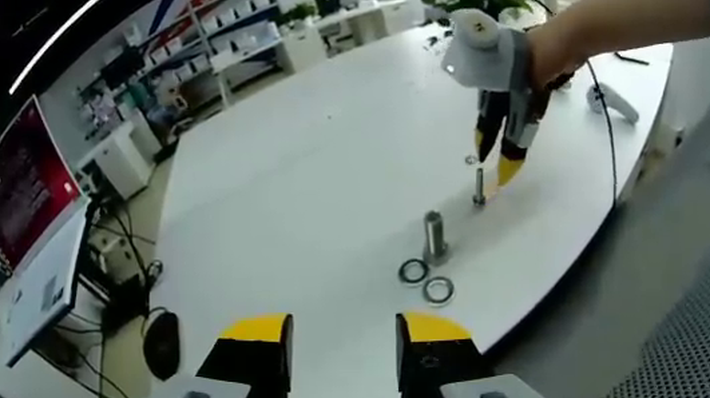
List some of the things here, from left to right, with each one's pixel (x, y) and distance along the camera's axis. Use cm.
1. black computer mouse: [161, 341], 30.2 cm
2. white desk: [221, 68], 245.2 cm
3. green potted plant: [297, 15], 284.7 cm
4. small metal bolt: [479, 196], 33.3 cm

